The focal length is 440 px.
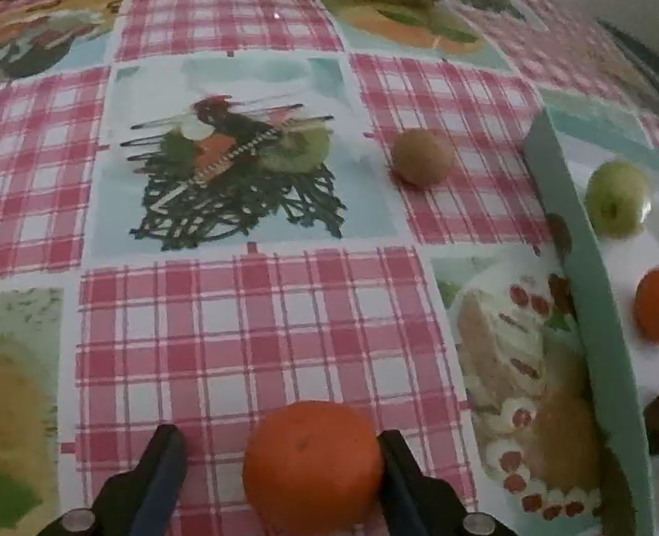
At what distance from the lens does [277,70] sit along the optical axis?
21.2 cm

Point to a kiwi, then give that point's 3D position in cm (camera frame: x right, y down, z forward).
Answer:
[421,159], at (3.8, -4.5, 17.7)

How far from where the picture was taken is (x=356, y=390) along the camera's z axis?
13.7 centimetres

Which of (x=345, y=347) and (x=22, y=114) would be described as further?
(x=22, y=114)

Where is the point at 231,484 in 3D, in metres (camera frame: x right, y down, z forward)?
(-0.027, 0.062, 0.114)

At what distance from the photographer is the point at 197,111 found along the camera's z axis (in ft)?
0.62

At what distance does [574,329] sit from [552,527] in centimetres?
8.2

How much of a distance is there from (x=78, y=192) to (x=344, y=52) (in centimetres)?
15.9

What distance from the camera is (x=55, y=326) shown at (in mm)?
126

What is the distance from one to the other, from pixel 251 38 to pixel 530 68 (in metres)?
0.19

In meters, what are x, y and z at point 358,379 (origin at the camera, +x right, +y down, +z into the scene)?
(0.010, 0.035, 0.139)

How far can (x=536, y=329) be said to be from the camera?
0.538 feet

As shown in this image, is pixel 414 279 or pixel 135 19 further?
pixel 135 19

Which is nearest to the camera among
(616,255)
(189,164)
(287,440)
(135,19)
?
(287,440)

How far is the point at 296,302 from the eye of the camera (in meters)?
0.15

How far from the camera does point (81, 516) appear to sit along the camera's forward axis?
5.9 cm

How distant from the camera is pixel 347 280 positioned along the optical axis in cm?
15.7

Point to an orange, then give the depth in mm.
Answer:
(311, 466), 91 mm

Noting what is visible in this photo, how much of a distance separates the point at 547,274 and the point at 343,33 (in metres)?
0.17
